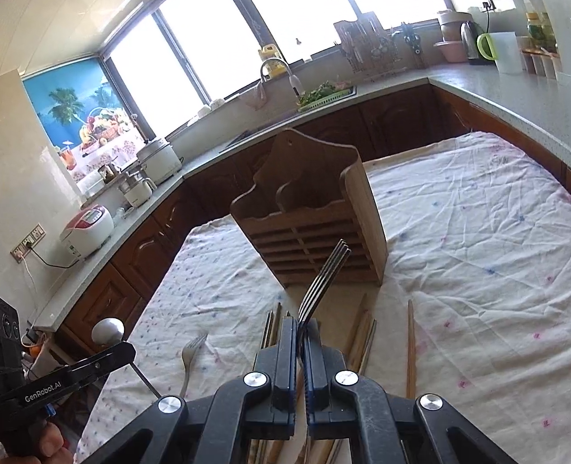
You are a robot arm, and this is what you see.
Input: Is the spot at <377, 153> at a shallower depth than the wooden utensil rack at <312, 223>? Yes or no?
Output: No.
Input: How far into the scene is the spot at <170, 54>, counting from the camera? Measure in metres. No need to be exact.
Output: 1.79 m.
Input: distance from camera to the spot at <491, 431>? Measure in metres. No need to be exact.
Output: 0.12 m.
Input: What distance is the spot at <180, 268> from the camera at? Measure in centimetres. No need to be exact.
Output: 60 cm.
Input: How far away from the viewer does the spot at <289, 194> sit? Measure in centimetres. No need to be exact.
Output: 29 cm.
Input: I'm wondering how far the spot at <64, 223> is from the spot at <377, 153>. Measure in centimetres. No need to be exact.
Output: 181 cm.
